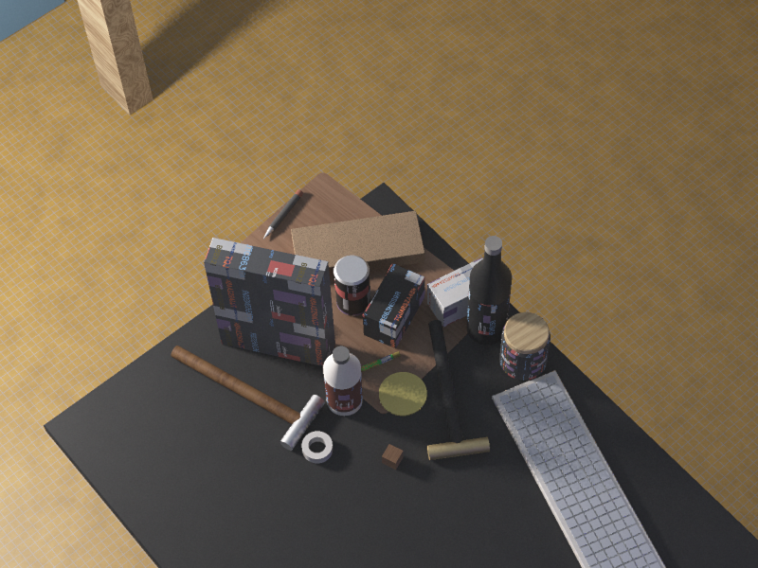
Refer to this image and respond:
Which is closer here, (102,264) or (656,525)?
(656,525)

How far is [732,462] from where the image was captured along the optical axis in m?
3.740

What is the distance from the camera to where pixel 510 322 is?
9.328 feet

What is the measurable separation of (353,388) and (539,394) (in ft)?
1.146

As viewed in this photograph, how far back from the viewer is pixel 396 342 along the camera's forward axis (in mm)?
2931

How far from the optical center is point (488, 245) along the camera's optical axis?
8.883 ft

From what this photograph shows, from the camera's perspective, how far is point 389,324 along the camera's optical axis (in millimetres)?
2886

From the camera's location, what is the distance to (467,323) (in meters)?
2.940

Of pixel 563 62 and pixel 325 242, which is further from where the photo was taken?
pixel 563 62

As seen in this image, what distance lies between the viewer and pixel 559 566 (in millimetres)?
2723

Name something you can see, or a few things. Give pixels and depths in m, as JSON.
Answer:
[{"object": "keyboard", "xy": [574, 476], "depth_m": 2.791}, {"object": "cube", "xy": [392, 456], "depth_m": 2.805}]

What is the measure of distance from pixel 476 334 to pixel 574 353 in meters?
1.020

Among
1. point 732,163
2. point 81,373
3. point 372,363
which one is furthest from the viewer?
point 732,163

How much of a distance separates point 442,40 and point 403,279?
1638mm

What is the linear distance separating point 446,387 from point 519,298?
1.140m

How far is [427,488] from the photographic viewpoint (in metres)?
2.803

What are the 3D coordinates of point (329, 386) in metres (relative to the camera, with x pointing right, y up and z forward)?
(-0.089, -0.184, 2.799)

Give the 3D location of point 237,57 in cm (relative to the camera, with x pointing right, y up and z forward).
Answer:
(-39.9, 63.9, 440.1)
